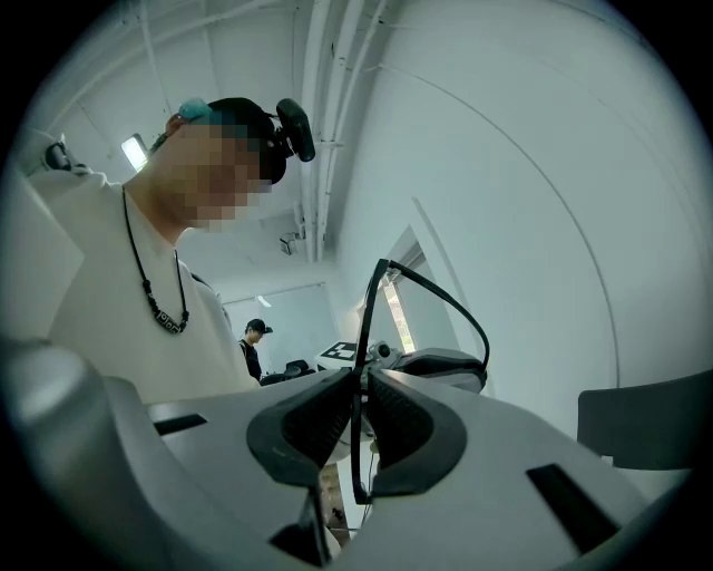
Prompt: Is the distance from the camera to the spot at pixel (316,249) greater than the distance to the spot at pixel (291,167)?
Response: Yes

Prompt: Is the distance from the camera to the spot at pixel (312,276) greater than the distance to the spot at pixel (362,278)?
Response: Yes

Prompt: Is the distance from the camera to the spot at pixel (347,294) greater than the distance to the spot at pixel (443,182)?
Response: Yes

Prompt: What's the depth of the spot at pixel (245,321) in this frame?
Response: About 2.26m

